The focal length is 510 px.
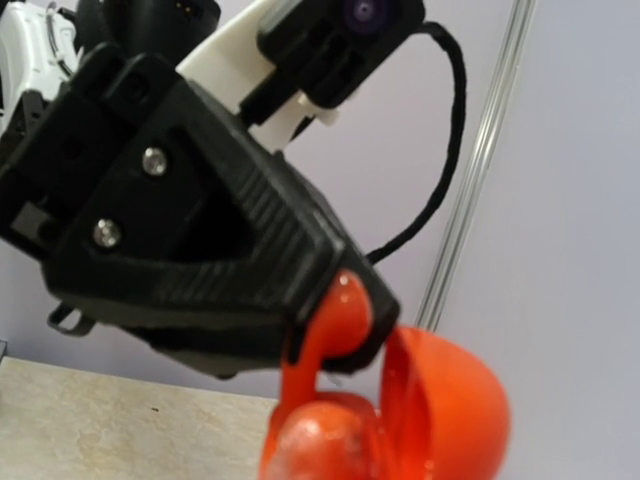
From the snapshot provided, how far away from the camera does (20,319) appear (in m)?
0.723

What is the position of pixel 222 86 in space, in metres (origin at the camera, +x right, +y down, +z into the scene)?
(-0.031, -0.051, 0.163)

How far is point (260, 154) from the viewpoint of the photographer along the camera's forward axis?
10.6 centimetres

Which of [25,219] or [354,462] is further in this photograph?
[25,219]

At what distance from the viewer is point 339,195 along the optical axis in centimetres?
88.1

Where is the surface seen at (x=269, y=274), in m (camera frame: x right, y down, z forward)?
(-0.008, 0.006, 0.084)

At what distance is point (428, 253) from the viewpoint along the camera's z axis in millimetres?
986

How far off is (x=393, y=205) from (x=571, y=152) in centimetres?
32.6

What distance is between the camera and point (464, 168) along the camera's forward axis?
38.44 inches

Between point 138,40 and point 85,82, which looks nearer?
point 85,82

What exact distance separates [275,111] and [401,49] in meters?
0.777

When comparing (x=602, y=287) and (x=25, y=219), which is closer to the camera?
(x=25, y=219)

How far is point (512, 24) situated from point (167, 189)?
1.026 metres

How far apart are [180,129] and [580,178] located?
79.1cm

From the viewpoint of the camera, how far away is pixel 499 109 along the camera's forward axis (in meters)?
0.956

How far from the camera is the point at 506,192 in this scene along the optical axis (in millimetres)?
905

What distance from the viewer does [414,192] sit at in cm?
94.1

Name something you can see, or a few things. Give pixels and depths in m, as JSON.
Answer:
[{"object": "lid", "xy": [450, 401], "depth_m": 0.065}, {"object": "earbud", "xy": [339, 313], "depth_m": 0.083}]
